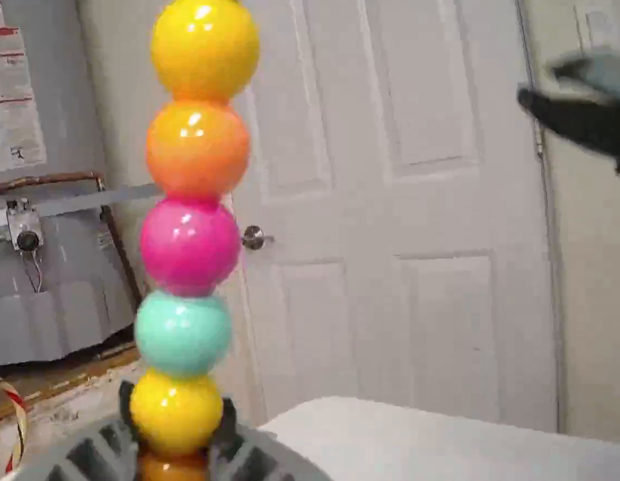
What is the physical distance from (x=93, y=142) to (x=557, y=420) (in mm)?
1387

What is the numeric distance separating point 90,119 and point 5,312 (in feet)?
2.115

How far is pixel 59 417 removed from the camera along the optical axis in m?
1.194

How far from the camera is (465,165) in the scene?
1.229 m

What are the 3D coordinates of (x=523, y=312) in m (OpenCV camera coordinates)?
(0.457, 0.149, 1.207)

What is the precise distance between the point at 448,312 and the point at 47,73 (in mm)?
1218

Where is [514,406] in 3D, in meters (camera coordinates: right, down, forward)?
(0.464, 0.364, 1.242)

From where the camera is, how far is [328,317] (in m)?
1.464

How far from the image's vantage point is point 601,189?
1.077 m

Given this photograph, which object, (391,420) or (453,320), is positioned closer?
(391,420)

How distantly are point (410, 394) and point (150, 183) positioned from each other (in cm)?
90.9

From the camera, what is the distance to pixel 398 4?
1240 millimetres

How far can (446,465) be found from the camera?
429 millimetres

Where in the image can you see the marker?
[199,143]

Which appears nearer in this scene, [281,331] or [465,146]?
[465,146]

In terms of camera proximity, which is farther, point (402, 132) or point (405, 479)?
point (402, 132)

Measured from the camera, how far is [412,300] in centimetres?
133.8

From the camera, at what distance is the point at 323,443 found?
1.579 feet
